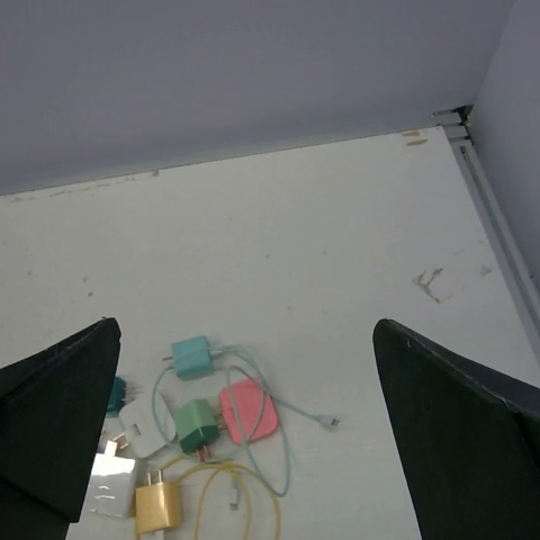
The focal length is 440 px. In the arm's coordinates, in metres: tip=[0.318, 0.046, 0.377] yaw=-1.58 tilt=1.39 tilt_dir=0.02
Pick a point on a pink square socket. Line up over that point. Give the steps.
Pink square socket: pixel (246, 393)
Going straight down, the gripper lands at: (298, 464)
Gap right in the image ≈ -0.054 m
Gap up in the image ≈ 0.075 m
Image right, in the arm's axes = (cos(yaw), sin(yaw)) = (cos(-1.58), sin(-1.58)) = (-0.009, -1.000)
Image up, in the arm's axes = (-sin(yaw), cos(yaw)) = (1.000, -0.009)
Move = gap right × image right + gap up × image up = -0.054 × (-0.009, -1.000) + 0.075 × (1.000, -0.009) = (0.075, 0.053) m
Target = tip + move = (0.318, 0.046) + (0.075, 0.053) = (0.393, 0.099) m
Distance to move = √(0.075² + 0.053²) = 0.092 m
Lined up already (within 0.02 m)? 0.092 ≥ 0.02, so no
